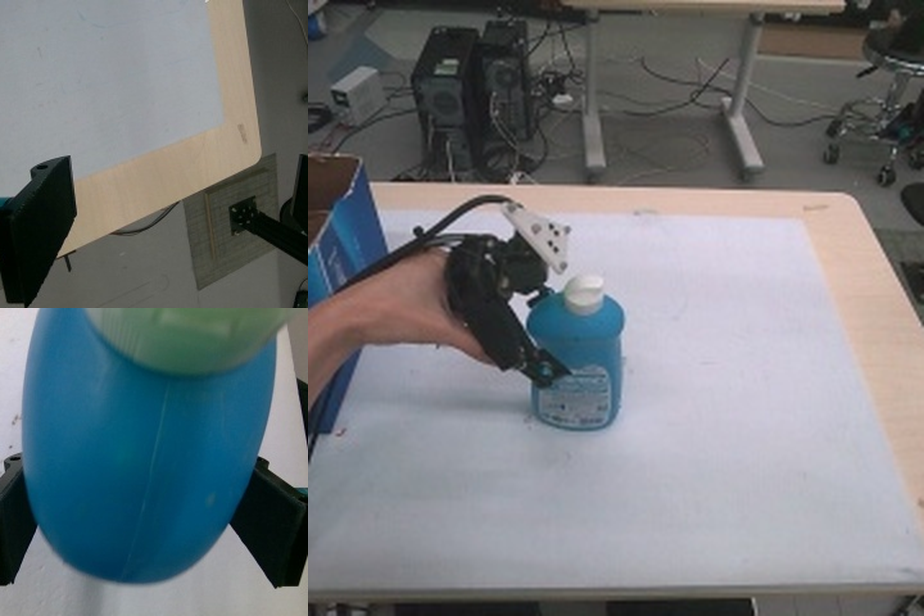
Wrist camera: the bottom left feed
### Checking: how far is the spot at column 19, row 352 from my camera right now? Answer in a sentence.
The camera sees the spot at column 19, row 352 at a depth of 22.0 cm.

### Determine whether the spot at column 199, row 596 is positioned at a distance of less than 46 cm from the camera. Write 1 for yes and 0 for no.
1

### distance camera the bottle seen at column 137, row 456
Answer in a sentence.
The range from the camera to the bottle seen at column 137, row 456 is 6.7 cm.

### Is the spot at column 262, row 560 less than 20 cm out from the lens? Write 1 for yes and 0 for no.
1

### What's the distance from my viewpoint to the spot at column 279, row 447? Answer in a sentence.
From where the picture was taken, the spot at column 279, row 447 is about 25.5 cm away.

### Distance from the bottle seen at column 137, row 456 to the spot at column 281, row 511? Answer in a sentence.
As the crow flies, the spot at column 281, row 511 to the bottle seen at column 137, row 456 is 4.6 cm.

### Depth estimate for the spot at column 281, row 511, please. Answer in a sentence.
Looking through the camera, the spot at column 281, row 511 is about 8.5 cm away.

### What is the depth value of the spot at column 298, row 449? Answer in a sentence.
Seen from the camera, the spot at column 298, row 449 lies at a depth of 25.9 cm.

